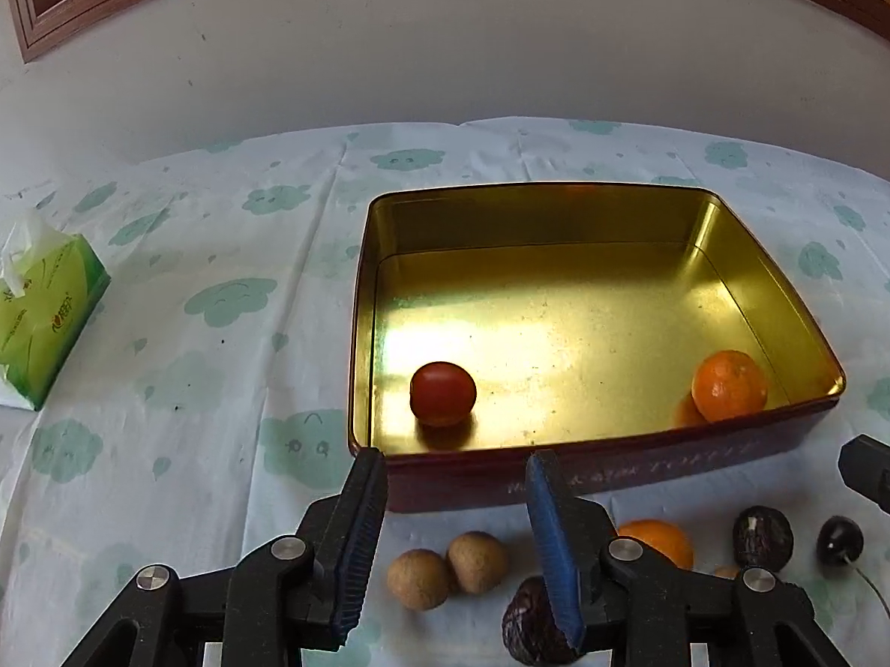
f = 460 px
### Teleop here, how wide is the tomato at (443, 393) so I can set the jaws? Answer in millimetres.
Probably around 30 millimetres.

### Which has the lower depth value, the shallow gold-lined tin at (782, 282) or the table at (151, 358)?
I'd say the shallow gold-lined tin.

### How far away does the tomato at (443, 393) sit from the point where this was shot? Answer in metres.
The depth is 0.204 metres.

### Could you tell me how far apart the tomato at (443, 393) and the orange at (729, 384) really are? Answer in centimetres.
13.8 centimetres or so.

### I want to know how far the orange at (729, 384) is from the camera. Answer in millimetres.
Somewhere near 194 millimetres.

